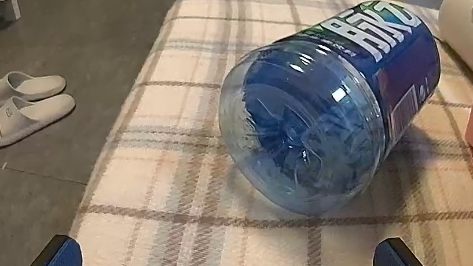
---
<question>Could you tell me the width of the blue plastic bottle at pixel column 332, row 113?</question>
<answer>I'd put it at 6.0 centimeters.</answer>
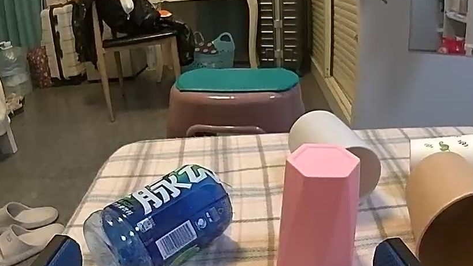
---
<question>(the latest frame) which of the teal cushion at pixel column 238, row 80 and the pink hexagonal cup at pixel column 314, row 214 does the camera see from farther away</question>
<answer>The teal cushion, by depth.</answer>
